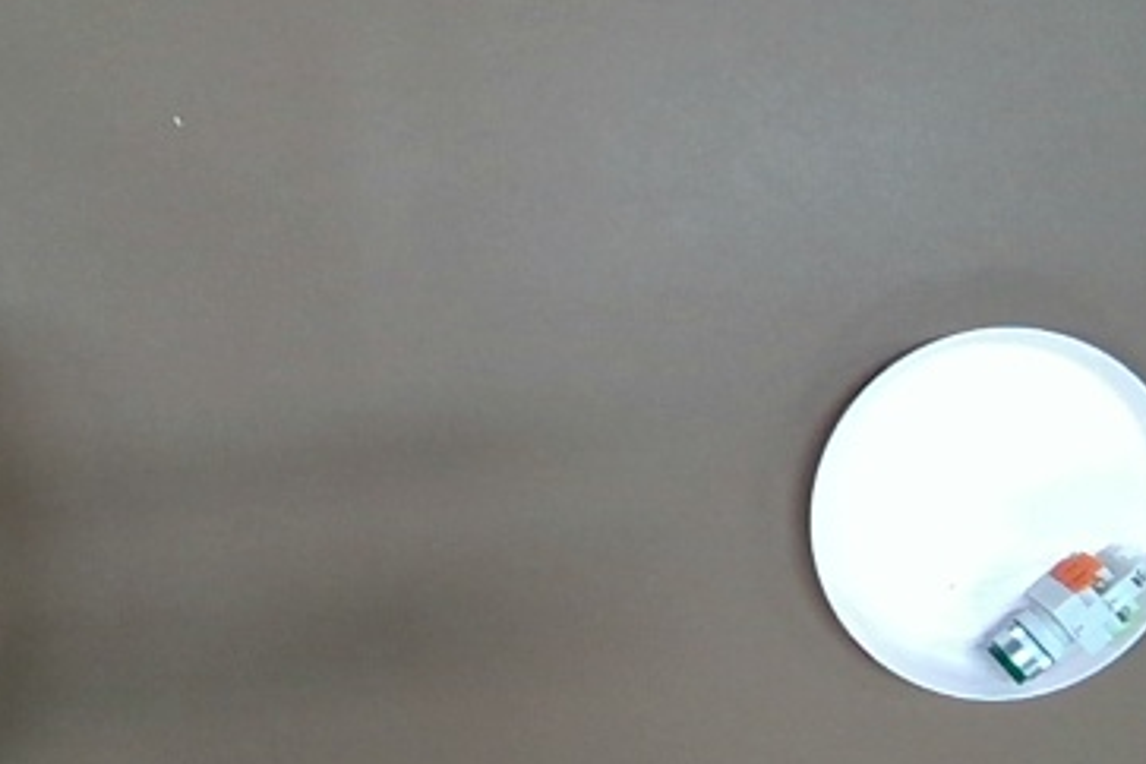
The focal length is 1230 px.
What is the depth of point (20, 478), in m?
0.620
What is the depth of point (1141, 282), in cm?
59.1
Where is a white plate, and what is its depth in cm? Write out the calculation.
Pixel: (1008, 453)
Edges: (1002, 329), (1002, 699)
Size in pixels = 699 − 329 = 370 px
Actual size ≈ 18.5 cm
Distance from the camera = focal length × actual size ÷ size in pixels = 1230 × 18.5 ÷ 370 = 61.5 cm
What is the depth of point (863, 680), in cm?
62.1
